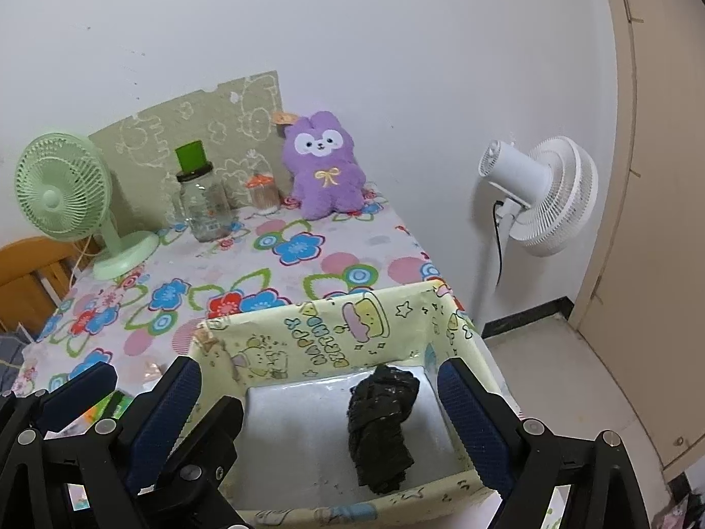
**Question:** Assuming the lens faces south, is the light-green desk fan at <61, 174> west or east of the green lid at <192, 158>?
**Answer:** east

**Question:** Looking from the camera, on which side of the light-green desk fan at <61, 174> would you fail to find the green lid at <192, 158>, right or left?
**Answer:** left

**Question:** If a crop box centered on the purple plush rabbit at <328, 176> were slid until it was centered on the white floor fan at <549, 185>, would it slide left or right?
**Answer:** right

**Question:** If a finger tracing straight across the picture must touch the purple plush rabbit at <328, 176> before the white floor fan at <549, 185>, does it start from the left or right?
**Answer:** left

